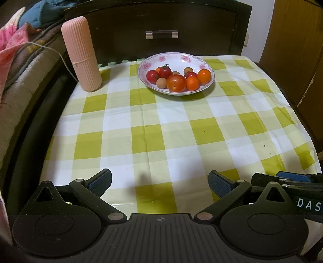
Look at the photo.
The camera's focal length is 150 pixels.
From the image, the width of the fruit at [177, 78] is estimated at 42 mm.
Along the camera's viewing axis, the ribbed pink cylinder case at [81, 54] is 252 mm out.
